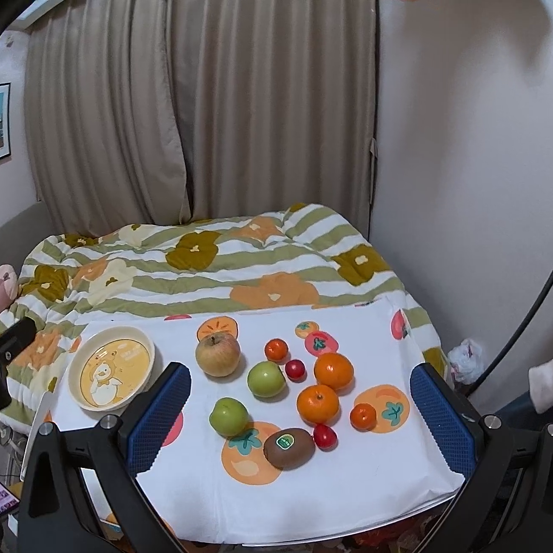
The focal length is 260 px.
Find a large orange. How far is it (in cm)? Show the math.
Location: (334, 371)
Endpoints: (315, 362), (352, 378)
Size in the image = sqrt((352 - 315)^2 + (378 - 362)^2) = 40 px
Real size: about 5.9 cm
Depth = focal length * real size / size in the image = 260 * 5.9 / 40 = 38.4 cm
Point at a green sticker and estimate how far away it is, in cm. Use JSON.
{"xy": [284, 440], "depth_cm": 27.6}
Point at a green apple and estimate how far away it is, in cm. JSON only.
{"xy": [228, 417], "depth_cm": 29.4}
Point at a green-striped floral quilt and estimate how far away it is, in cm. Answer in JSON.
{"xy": [298, 256], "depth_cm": 96.8}
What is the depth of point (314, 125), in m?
1.195
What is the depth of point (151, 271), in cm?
94.5
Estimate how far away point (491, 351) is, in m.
0.661
